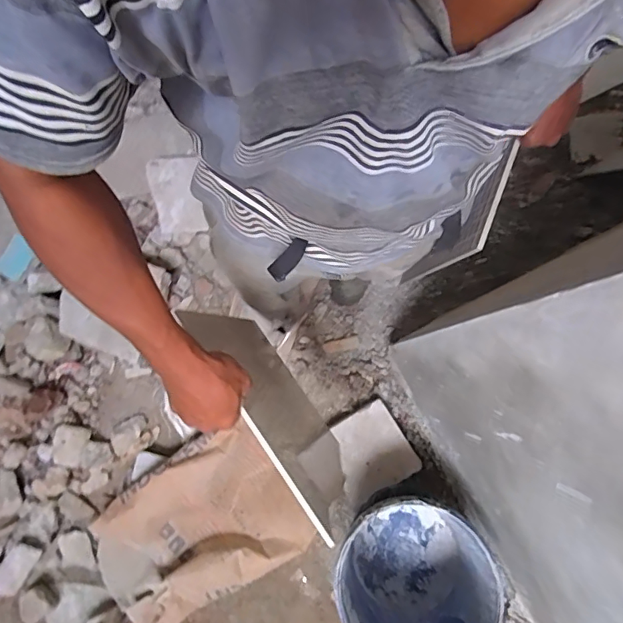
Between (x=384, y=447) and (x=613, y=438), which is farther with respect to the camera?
(x=384, y=447)

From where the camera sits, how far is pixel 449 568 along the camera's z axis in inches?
50.17

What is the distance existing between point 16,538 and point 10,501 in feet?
0.333

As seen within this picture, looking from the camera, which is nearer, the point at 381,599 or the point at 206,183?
the point at 206,183

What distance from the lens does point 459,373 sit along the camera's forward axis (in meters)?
0.812

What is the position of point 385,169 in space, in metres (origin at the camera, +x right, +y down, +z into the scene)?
(0.054, -0.103, 0.362)

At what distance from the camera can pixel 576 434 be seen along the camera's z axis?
1.780ft

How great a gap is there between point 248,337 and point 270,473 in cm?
35.7

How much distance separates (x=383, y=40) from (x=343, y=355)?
1129mm

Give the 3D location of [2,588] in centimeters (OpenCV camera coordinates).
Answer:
(-74.1, 66.0, 121.9)

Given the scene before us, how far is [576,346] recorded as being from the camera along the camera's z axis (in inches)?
17.66

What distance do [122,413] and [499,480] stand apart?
3.098ft

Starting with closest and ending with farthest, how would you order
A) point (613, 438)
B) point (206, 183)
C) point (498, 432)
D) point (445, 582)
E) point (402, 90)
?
1. point (402, 90)
2. point (613, 438)
3. point (206, 183)
4. point (498, 432)
5. point (445, 582)

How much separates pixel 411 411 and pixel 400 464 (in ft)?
0.437

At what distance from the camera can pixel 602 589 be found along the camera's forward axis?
2.215 ft

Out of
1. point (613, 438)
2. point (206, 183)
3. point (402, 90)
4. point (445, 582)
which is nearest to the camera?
point (402, 90)

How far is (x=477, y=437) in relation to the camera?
2.957ft

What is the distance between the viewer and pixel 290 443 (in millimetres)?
1300

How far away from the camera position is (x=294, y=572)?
4.386 ft

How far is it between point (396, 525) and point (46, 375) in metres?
1.020

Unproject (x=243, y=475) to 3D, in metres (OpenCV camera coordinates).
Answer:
(-0.178, 0.422, 1.320)

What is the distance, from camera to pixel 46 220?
0.376 metres

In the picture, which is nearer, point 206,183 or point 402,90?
point 402,90
